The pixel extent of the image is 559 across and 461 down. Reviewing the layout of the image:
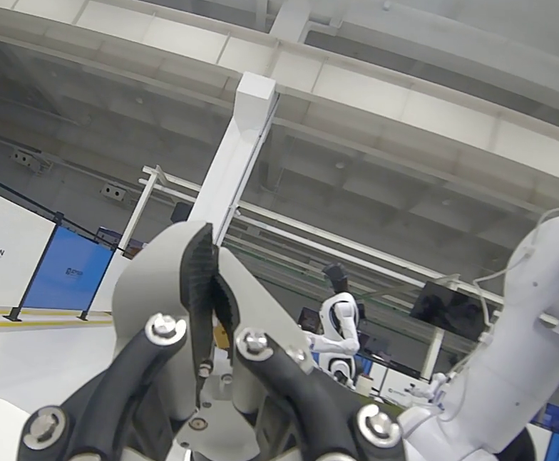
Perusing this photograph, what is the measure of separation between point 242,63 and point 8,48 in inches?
260.99

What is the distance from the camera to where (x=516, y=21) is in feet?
22.363

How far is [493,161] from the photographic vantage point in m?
7.820

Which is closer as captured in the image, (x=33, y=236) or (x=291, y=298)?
(x=33, y=236)

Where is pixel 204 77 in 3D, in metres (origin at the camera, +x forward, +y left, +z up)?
(7.898, 1.728, 3.541)

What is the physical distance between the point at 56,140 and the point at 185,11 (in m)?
4.817

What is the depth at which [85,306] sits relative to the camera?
4.331 m

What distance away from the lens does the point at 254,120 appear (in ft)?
24.675

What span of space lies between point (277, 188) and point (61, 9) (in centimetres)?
687.5

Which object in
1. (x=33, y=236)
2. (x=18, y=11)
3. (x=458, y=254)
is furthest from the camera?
(x=458, y=254)

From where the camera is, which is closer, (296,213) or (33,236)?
(33,236)

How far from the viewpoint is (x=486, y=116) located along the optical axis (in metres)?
7.602

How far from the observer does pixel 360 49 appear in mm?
8298

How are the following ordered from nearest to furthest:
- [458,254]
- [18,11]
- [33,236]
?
1. [33,236]
2. [18,11]
3. [458,254]

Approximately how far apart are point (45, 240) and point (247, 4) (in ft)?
23.681

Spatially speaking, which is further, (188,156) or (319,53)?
(188,156)

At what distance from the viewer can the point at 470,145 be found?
7409mm

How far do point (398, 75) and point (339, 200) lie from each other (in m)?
3.509

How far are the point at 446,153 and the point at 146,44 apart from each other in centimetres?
690.1

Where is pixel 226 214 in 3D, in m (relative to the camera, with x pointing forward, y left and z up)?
(7.140, 1.114, 0.344)

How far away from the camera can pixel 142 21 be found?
7452mm

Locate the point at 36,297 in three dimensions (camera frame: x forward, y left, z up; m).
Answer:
(3.191, 2.560, -0.698)

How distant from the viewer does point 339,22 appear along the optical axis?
7904 millimetres
